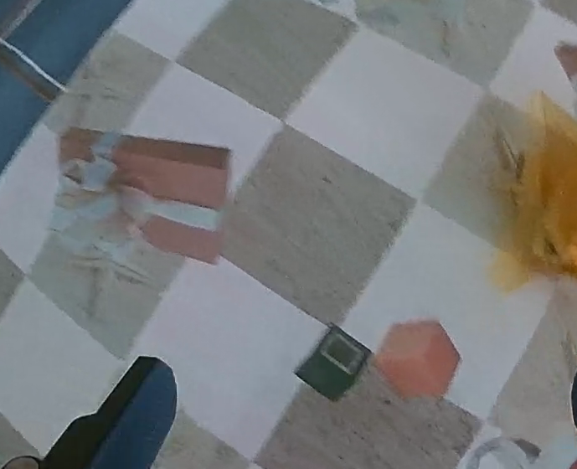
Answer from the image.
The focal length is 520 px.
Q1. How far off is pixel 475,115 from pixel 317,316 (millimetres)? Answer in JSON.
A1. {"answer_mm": 106}

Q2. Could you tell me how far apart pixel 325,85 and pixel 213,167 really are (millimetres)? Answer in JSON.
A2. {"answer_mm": 60}

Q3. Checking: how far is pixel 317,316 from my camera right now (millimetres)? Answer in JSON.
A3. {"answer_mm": 193}

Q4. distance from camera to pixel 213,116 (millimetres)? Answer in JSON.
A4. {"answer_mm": 222}

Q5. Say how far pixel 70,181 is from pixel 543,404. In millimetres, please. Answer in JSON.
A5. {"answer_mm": 224}

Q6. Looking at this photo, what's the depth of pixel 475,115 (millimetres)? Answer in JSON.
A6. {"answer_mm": 203}

